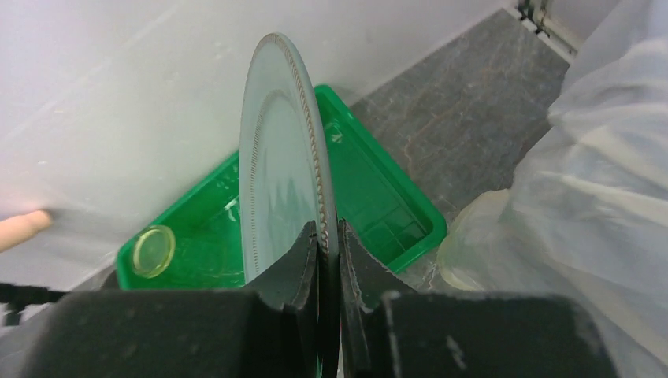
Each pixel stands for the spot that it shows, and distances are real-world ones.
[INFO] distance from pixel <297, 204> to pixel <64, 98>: 28.0 cm
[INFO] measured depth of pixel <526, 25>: 42.3 cm
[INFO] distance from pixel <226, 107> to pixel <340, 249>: 34.0 cm
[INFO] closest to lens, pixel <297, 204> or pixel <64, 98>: Pixel <297, 204>
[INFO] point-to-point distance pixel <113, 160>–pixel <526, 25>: 53.1 cm
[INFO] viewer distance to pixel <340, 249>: 10.9 cm
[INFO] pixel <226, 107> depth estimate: 40.2 cm
